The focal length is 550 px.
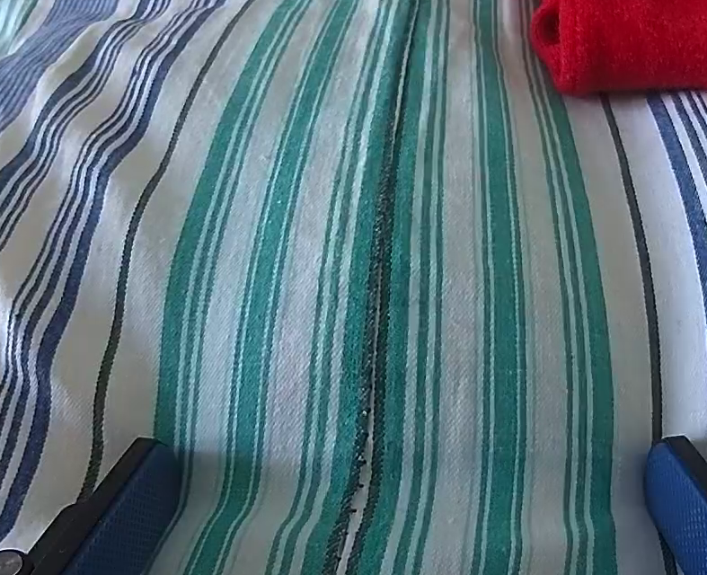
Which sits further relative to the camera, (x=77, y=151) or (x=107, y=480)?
(x=77, y=151)

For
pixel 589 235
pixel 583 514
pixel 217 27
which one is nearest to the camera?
pixel 583 514

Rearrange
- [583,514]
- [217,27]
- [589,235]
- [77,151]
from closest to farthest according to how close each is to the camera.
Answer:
[583,514] < [589,235] < [77,151] < [217,27]

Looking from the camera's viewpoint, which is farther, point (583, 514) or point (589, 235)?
point (589, 235)

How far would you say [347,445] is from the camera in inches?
3.77

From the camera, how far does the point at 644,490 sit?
8.5cm

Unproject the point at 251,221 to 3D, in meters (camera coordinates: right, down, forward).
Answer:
(-0.022, -0.014, 0.121)

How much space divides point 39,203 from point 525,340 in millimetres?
128

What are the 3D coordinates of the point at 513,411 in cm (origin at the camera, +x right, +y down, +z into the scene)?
(2.8, 2.2, 9.3)

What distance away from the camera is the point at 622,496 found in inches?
3.31

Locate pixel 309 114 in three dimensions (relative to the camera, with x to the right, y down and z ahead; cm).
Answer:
(-1.2, -4.4, 13.8)

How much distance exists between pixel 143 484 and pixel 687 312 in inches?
4.26

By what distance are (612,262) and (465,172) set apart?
1.49 inches

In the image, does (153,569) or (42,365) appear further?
(42,365)

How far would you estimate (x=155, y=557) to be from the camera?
0.090 m

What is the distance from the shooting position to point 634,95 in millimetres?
133

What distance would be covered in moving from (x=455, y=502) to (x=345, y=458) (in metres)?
0.021

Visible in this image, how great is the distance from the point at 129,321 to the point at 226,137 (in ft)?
0.177

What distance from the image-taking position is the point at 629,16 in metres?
0.136

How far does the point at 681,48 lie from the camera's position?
0.130 meters

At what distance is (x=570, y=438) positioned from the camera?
0.293 ft

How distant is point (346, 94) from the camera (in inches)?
5.56

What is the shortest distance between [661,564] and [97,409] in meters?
0.111
